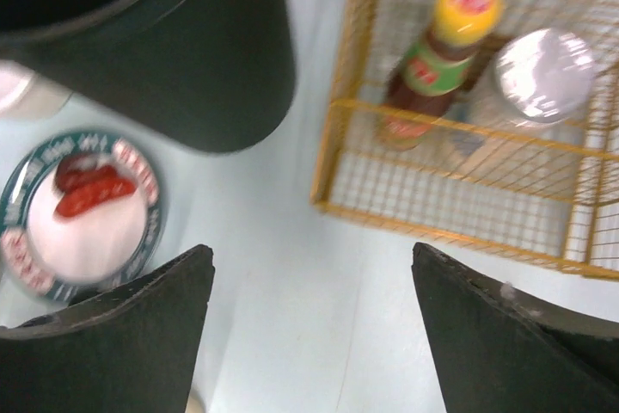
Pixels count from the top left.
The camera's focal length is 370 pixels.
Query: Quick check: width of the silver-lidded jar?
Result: 2.4 inches.
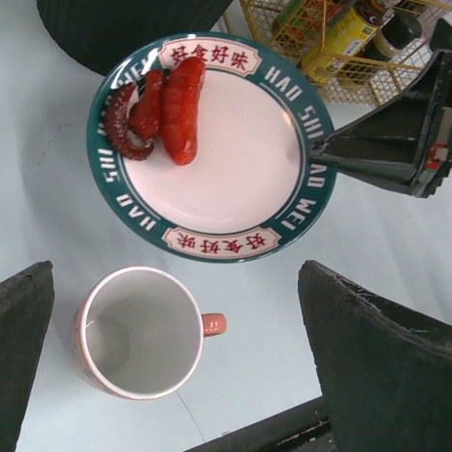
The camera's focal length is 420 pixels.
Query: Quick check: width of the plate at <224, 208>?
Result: 7.4 inches.
